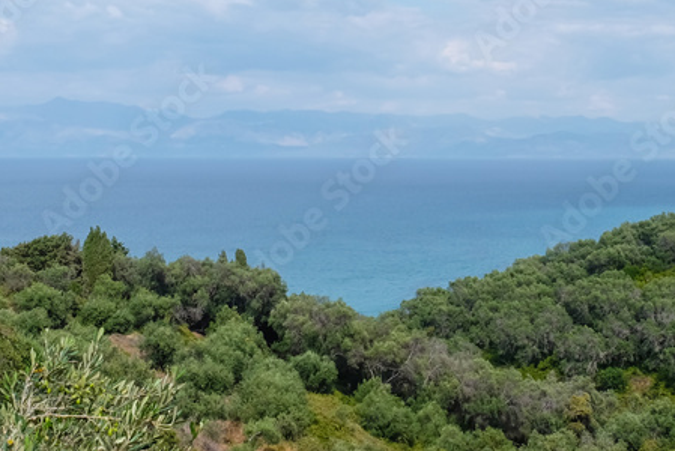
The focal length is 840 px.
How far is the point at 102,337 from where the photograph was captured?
6.77 meters

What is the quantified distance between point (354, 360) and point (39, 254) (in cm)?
2102

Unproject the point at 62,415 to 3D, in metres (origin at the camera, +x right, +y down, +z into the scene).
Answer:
(-1.95, 1.37, 6.40)

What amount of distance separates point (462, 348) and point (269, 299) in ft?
38.5

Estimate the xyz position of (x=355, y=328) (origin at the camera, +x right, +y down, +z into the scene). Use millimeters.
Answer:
(1112, 5668, 46310)

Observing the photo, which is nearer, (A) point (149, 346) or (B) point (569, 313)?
(A) point (149, 346)

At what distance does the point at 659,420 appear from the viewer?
39.3 metres

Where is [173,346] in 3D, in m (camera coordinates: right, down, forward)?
(-7.49, 5.68, 40.82)

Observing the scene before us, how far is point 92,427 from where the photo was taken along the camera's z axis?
660 cm

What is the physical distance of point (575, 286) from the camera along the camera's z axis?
54.7 m

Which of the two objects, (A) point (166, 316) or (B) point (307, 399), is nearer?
(B) point (307, 399)

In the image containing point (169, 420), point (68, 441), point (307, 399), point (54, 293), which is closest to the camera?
point (68, 441)

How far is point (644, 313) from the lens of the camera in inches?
1996

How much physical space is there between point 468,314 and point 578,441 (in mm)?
16608

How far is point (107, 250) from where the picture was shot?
51.6 m

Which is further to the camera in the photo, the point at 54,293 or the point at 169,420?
the point at 54,293

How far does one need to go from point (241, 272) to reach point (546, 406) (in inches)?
778

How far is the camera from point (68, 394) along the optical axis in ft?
21.8

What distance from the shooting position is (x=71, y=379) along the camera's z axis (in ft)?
22.1

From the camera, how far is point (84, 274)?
1981 inches

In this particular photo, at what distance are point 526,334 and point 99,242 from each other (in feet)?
86.0

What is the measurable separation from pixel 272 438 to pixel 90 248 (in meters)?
24.7

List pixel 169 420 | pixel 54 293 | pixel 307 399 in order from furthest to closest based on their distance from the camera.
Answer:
pixel 54 293 > pixel 307 399 > pixel 169 420
